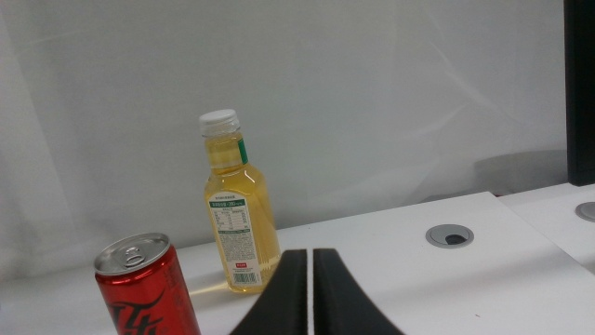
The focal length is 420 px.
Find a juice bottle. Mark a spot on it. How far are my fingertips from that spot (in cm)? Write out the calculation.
Where the fingertips would meet: at (317, 283), depth ≈ 11.9 cm
Juice bottle: at (236, 219), depth ≈ 44.1 cm
Ahead = object depth - fingertip depth = 44.1 - 11.9 = 32.2 cm
Right of the fingertips ≈ -6.5 cm
Down from the fingertips ≈ 1.9 cm
Total distance = √(ahead² + right² + down²) = √(32.2² + (-6.5)² + 1.9²) = 32.9 cm
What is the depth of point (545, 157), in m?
0.664
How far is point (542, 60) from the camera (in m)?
0.612
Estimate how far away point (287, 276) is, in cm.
9.7
